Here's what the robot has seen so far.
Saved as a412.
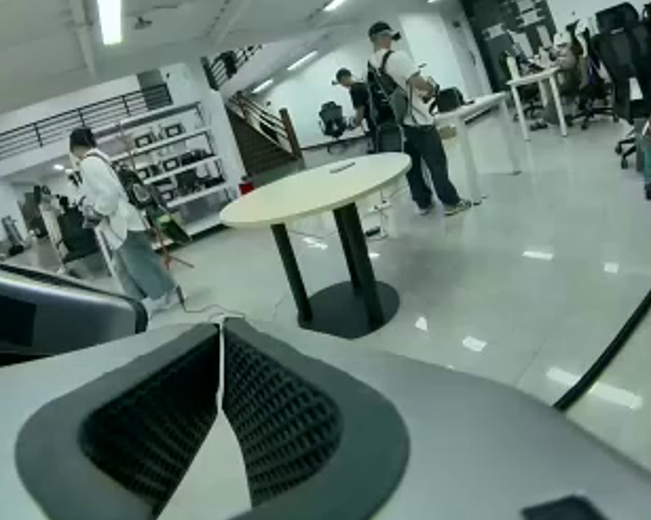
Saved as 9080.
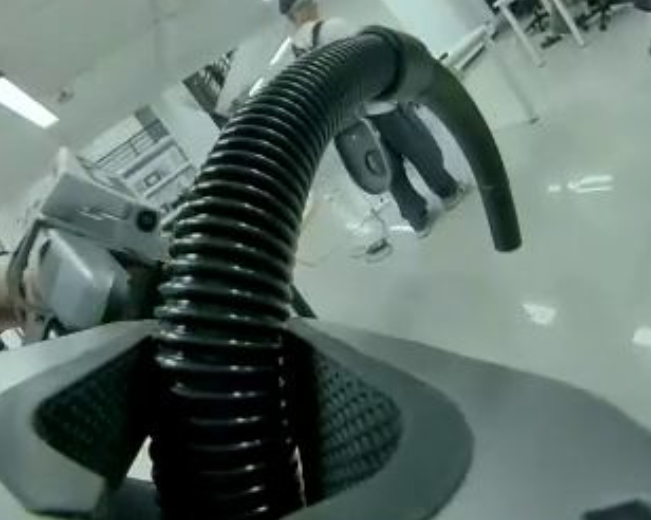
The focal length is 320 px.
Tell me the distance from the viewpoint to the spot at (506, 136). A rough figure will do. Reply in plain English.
It's roughly 2.3 meters from the lens.
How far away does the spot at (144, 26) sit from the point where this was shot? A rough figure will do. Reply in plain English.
Somewhere near 2.4 meters.
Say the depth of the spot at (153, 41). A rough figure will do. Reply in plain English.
2.7 meters.
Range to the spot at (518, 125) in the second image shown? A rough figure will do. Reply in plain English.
The spot at (518, 125) in the second image shown sits about 2.3 meters away.
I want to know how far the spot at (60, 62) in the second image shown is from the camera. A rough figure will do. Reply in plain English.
Looks like 1.9 meters.
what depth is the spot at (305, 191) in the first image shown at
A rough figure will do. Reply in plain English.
I'd say 1.6 meters.
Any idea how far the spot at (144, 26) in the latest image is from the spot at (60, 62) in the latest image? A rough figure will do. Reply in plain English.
Best guess: 1.0 meters.
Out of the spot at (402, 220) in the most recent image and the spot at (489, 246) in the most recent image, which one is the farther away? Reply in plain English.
The spot at (402, 220) in the most recent image is deeper.
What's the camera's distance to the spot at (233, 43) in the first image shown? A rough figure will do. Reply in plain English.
Maybe 3.9 meters.
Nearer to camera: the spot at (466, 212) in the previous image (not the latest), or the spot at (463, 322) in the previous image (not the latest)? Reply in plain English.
It looks like the spot at (463, 322) in the previous image (not the latest) is nearer.
